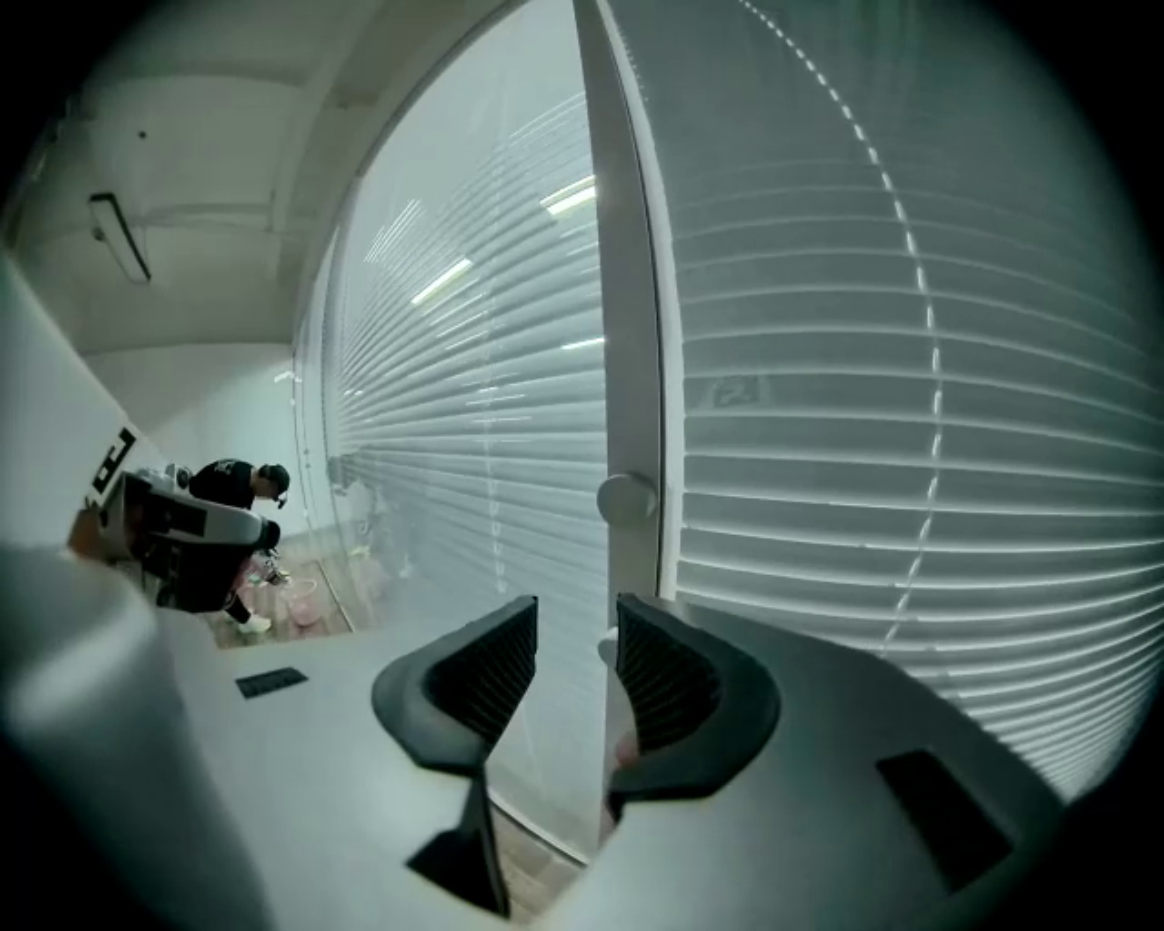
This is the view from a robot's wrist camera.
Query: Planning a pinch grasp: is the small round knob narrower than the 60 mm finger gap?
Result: yes
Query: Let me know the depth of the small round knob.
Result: 151 mm
